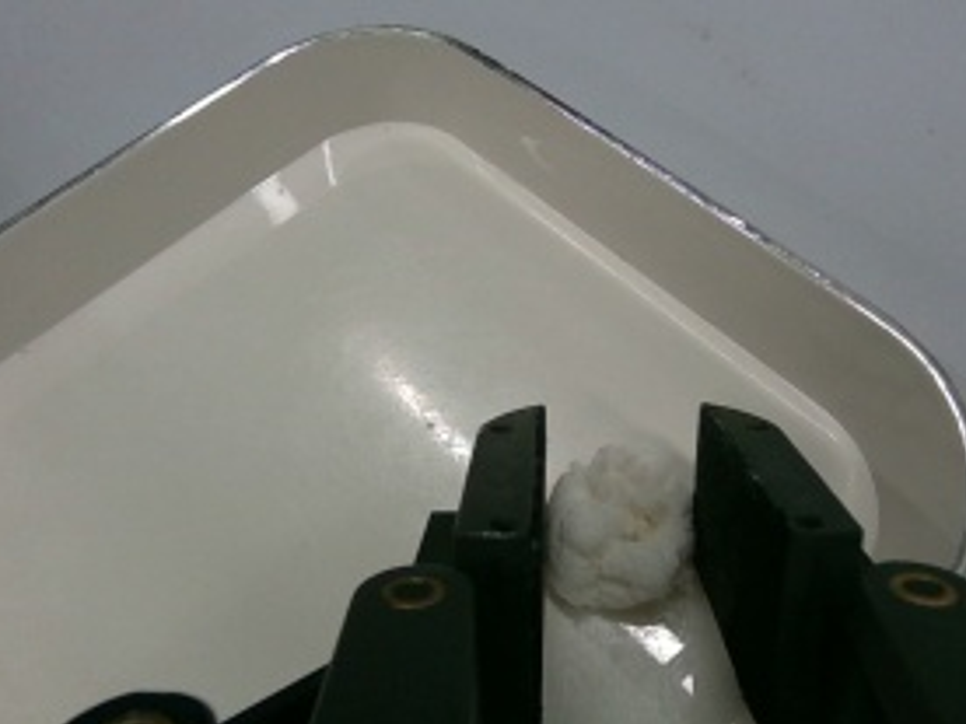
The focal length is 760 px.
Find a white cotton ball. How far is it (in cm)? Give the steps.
Pixel: (621, 526)
Opposite edges: (619, 442), (619, 613)
Size in the image = 613 − 442 = 171 px
Physical size ≈ 2.1 cm
Distance = focal length × physical size ÷ size in the image = 760 × 2.1 ÷ 171 = 9.3 cm
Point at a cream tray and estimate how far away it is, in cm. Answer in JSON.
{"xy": [43, 330], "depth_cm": 14.3}
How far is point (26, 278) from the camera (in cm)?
13.7
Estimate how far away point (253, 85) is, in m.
0.15
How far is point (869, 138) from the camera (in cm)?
15.1
